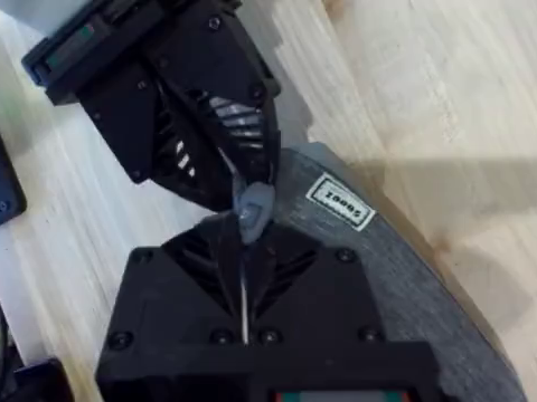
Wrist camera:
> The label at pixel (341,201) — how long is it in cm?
~3.8 centimeters.
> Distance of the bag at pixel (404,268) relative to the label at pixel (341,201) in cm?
~4.8 centimeters.
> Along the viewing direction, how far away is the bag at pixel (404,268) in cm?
~21.7 centimeters.
